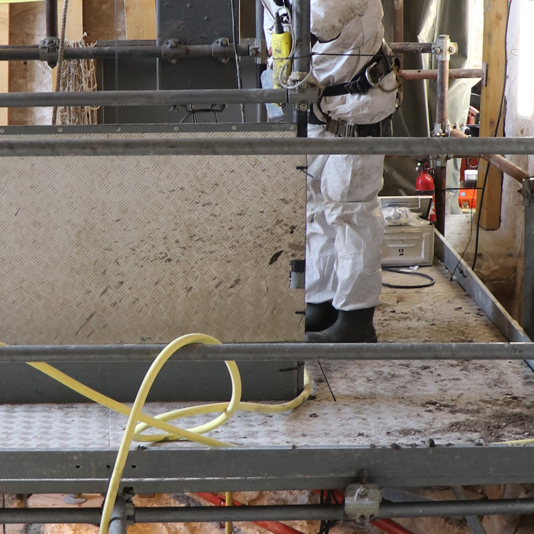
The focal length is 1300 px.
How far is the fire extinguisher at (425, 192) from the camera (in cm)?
762.5
